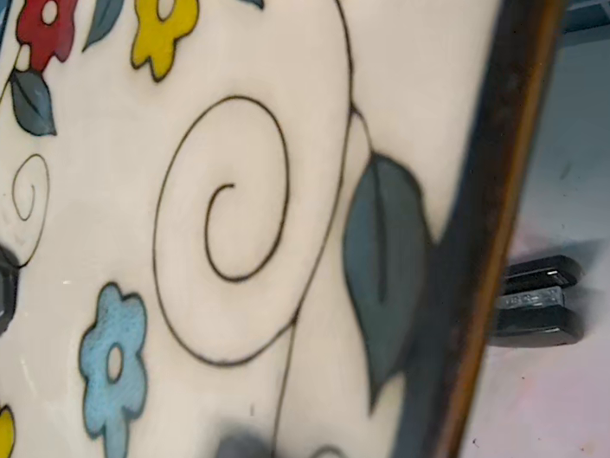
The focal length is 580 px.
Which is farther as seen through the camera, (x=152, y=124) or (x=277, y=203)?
(x=152, y=124)

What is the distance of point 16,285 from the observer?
18.3cm

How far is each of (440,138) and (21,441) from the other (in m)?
0.153

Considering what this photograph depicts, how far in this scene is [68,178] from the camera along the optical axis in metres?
0.162

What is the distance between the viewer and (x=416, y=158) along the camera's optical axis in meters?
0.071

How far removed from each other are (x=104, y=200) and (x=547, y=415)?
0.333m

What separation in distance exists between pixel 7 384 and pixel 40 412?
0.027m

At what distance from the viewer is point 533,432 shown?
0.386 metres

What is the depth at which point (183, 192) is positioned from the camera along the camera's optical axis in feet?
0.389

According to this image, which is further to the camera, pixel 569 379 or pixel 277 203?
pixel 569 379

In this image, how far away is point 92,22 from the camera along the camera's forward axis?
15.6 centimetres

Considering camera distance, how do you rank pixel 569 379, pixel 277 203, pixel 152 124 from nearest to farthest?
pixel 277 203 → pixel 152 124 → pixel 569 379

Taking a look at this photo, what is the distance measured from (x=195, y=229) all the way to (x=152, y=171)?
0.023 m

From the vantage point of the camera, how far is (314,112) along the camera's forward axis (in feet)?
0.289

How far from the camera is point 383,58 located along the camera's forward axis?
7.6cm

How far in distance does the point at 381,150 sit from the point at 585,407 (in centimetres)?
35.2

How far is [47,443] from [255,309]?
0.095 m

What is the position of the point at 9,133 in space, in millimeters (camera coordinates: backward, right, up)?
(-195, -102, 31)

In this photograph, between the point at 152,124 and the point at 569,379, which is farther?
the point at 569,379

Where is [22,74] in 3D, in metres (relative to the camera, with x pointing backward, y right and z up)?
(-0.192, -0.097, 0.050)

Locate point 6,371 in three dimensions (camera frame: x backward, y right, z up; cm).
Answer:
(-18.2, -9.2, -4.0)

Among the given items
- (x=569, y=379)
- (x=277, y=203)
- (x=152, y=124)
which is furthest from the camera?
(x=569, y=379)

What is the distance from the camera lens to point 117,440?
5.10 inches
